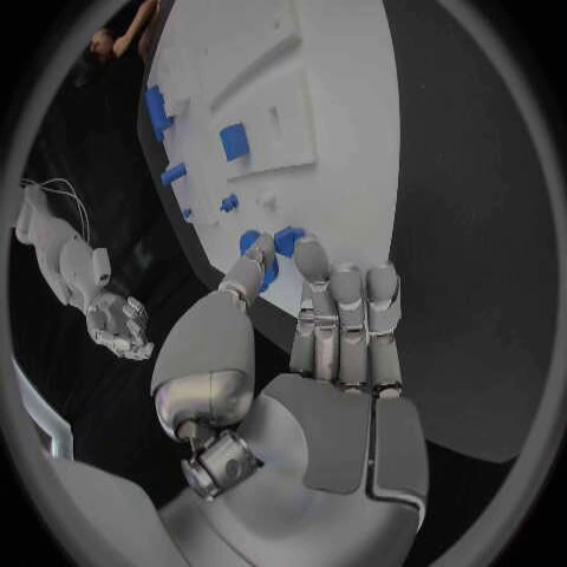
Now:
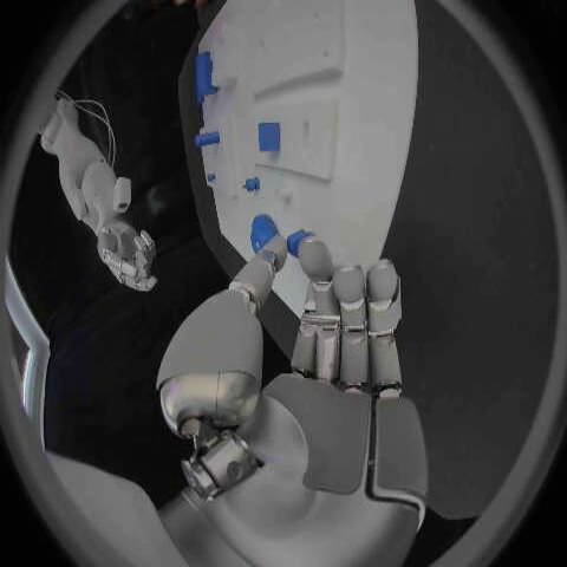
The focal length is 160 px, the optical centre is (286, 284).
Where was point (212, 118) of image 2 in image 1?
[174, 151]
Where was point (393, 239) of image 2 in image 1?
[402, 204]
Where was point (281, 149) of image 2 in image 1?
[251, 151]
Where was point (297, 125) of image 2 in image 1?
[262, 117]
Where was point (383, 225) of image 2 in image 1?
[388, 192]
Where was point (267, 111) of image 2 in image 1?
[227, 116]
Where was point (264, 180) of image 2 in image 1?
[240, 193]
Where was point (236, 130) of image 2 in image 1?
[201, 153]
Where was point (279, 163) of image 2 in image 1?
[252, 168]
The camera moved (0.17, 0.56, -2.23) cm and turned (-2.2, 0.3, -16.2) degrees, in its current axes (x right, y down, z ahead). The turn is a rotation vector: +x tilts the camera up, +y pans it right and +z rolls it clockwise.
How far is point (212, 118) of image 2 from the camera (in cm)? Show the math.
In image 1: (174, 151)
Lens distortion: too large to triangulate
Estimated depth ≈ 22.4 cm
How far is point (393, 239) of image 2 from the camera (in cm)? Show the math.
In image 1: (402, 204)
Lens distortion: too large to triangulate
Estimated depth ≈ 10.4 cm
